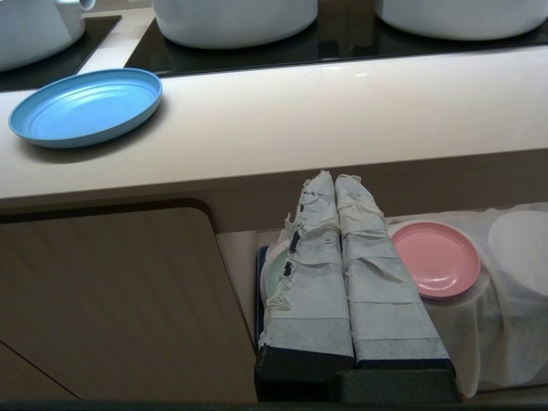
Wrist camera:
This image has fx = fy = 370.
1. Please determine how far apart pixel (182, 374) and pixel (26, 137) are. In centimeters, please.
52.1cm
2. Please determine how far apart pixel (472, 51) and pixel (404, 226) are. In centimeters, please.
39.3cm
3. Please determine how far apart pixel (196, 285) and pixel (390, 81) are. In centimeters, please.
41.2cm
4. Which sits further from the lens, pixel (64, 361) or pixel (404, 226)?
Pixel (404, 226)
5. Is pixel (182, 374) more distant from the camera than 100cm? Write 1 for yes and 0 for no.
0
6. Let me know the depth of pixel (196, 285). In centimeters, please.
54.3cm
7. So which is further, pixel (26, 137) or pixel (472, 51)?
Pixel (472, 51)
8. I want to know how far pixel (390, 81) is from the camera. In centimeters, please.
54.1cm
